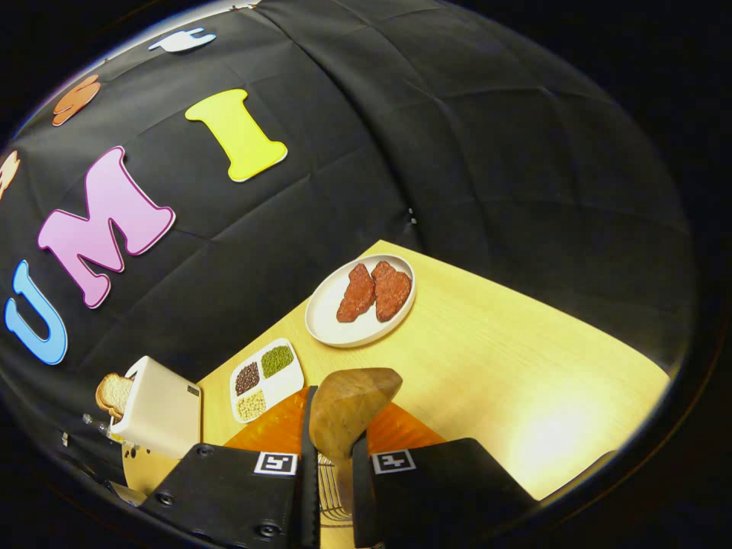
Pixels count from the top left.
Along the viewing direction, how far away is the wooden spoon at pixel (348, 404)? Roughly 2.8 inches.
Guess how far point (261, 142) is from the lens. Point (261, 142) sits about 19.6 inches away.
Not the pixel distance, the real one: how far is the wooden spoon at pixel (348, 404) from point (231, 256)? My estimate is 22.3 inches.
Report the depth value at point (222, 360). Maybe 22.0 inches.
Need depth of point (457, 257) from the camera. I'd say 33.9 inches.
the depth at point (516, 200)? Roughly 22.4 inches from the viewpoint.
